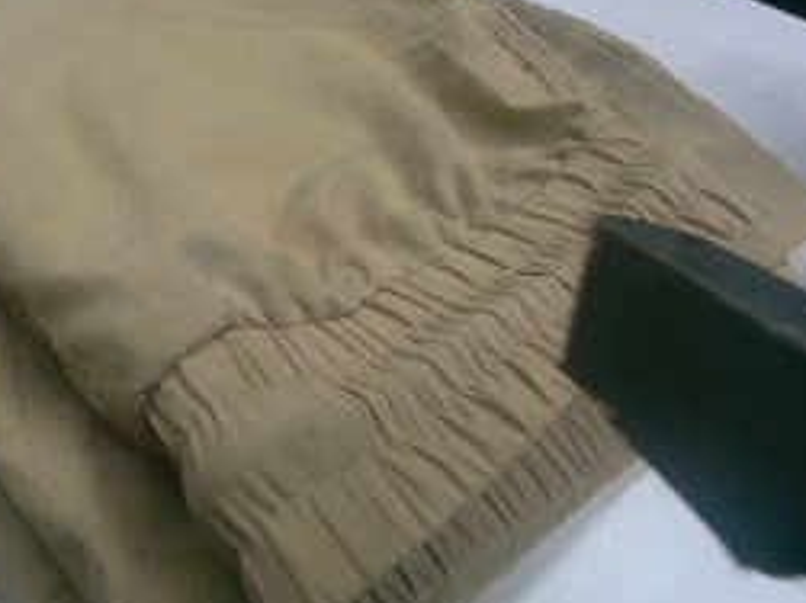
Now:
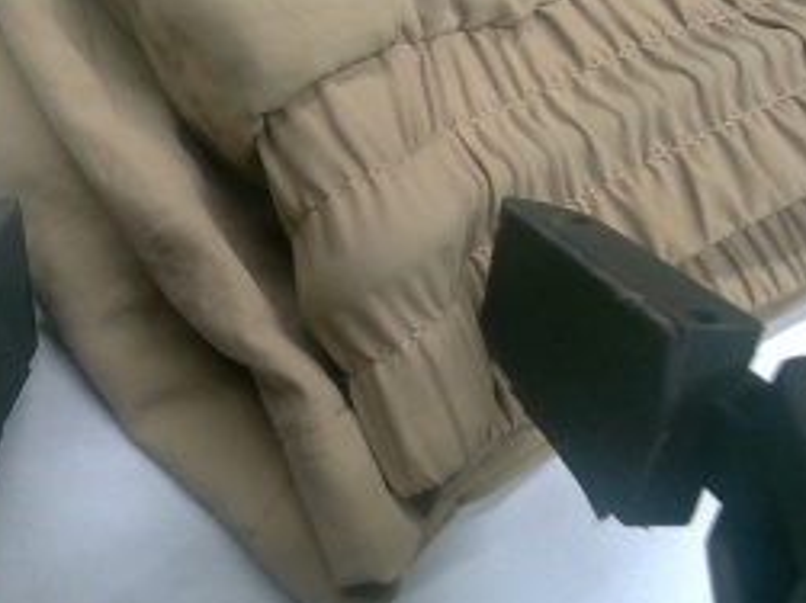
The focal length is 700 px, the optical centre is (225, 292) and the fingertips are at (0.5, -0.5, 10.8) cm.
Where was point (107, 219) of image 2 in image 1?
[28, 526]
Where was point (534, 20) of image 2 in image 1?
[365, 308]
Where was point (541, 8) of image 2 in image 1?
[366, 299]
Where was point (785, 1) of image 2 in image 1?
[538, 258]
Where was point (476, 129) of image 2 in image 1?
[345, 375]
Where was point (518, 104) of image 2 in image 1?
[374, 357]
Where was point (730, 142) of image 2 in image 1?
[540, 347]
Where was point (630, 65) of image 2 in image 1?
[445, 317]
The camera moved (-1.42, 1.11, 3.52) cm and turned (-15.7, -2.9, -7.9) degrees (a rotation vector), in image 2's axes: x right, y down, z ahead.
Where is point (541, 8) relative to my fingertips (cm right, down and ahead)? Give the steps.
Same point in image 1: (366, 299)
Lens distortion: small
Without the rotation = (366, 299) rotated by (15.7, 2.9, 7.9) degrees = (420, 125)
Shift in x = 420 - 541 = -121 px
Pixels from centre = 420 - 225 = 195 px
Depth = (focal length * move right - pixels from centre * move ahead) / shift = (700 * (-1.42) - 195 * 3.52) / (-121) = (-994 - 686.4) / (-121) = -1680.4 / (-121) = 13.9 cm
Right of the camera = (x - centre x) * depth / focal length = (541 - 225) * 13.9 / 700 = 6.3 cm
Down from the camera = (y - centre y) * depth / focal length = (8 - 292) * 13.9 / 700 = -5.6 cm
Offset = (right, down, depth) - fingertips = (6.3, -5.6, 13.9) - (0.5, -0.5, 10.8) = (5.8, -5.1, 3.1) cm
Would the fingertips close on that exact spot? no
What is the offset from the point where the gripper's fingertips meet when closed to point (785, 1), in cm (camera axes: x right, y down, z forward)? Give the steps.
Same point in image 1: (538, 258)
Lens distortion: small
Without the rotation = (538, 258) rotated by (15.7, 2.9, 7.9) degrees = (612, 106)
Shift in x = 612 - 785 = -173 px
Pixels from centre = 612 - 225 = 387 px
Depth = (focal length * move right - pixels from centre * move ahead) / shift = (700 * (-1.42) - 387 * 3.52) / (-173) = (-994 - 1362.24) / (-173) = -2356.24 / (-173) = 13.6 cm
Right of the camera = (x - centre x) * depth / focal length = (785 - 225) * 13.6 / 700 = 10.9 cm
Down from the camera = (y - centre y) * depth / focal length = (1 - 292) * 13.6 / 700 = -5.7 cm
Offset = (right, down, depth) - fingertips = (10.9, -5.7, 13.6) - (0.5, -0.5, 10.8) = (10.4, -5.2, 2.8) cm
Would the fingertips close on that exact spot? no
